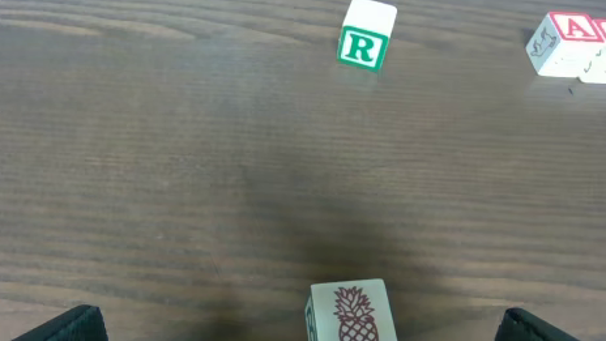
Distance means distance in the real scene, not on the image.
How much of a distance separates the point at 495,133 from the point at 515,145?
1.3cm

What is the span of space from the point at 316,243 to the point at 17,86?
0.198m

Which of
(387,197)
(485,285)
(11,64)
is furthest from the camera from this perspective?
(11,64)

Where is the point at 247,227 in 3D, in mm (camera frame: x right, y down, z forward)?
(-28, 29, 209)

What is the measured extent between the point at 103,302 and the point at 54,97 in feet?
0.430

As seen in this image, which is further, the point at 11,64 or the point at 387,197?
the point at 11,64

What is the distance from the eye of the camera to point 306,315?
18.6cm

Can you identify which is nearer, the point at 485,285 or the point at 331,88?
the point at 485,285

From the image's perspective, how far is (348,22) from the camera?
0.260m

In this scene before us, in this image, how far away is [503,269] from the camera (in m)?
0.209

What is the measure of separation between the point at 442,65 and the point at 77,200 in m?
0.238

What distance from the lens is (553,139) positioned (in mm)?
262

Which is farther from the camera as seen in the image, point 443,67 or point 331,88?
point 443,67

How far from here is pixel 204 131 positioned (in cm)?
24.0

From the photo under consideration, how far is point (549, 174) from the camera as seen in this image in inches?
9.67

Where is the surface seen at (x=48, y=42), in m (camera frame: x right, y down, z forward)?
(-0.162, -0.082, 0.268)

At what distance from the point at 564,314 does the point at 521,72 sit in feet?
0.549

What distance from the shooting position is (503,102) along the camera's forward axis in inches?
10.85

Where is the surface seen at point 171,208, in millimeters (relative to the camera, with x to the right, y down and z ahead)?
(-66, 19, 211)

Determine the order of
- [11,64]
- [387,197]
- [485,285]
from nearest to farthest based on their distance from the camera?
[485,285] → [387,197] → [11,64]

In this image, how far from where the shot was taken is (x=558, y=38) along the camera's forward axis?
273 millimetres

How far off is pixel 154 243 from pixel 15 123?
11.2 cm

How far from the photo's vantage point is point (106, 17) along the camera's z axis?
0.287m
